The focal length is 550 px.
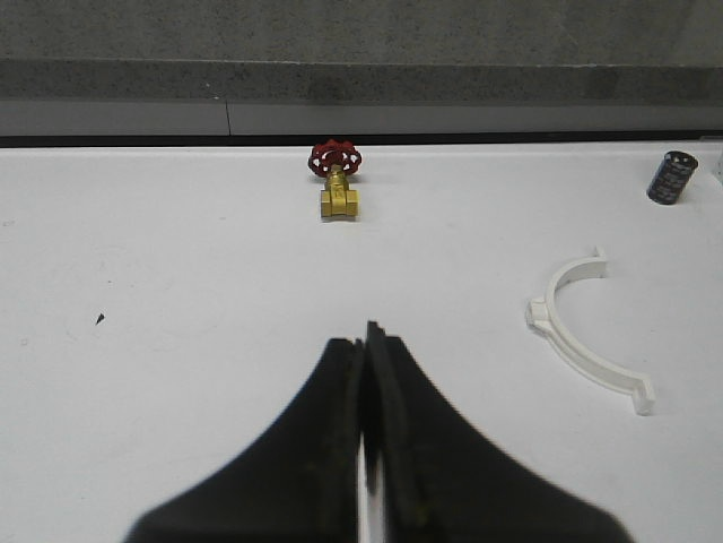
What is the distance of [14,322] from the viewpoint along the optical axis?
0.413m

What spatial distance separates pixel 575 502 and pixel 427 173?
52.6 cm

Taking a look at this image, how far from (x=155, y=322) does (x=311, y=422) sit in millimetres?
369

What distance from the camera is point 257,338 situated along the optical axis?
1.362ft

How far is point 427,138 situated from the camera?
2.044ft

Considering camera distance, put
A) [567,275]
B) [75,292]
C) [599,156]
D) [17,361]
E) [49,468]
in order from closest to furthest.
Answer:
[49,468] → [17,361] → [75,292] → [567,275] → [599,156]

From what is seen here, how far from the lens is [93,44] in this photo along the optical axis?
20.77 inches

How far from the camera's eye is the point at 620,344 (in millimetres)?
429

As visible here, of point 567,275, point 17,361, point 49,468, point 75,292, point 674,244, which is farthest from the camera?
point 674,244

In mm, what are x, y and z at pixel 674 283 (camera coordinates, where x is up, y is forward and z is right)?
(-32, 479, 268)

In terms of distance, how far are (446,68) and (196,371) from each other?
36.5cm

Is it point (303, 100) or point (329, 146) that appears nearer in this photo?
point (329, 146)

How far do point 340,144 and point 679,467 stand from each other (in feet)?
1.211

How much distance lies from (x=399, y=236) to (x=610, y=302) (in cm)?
18.5

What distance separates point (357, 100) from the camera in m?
0.570

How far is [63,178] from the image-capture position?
0.538m

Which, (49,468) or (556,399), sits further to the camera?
(556,399)

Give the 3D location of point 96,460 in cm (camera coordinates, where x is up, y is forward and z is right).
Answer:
(-13.1, 34.3, -16.3)

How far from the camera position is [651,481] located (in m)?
0.351

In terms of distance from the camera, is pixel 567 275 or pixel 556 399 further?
pixel 567 275

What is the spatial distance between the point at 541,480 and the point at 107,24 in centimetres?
62.0

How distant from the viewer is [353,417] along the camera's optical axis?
0.087 m

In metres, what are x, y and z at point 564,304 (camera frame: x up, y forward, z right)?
(-0.048, 0.455, 0.165)
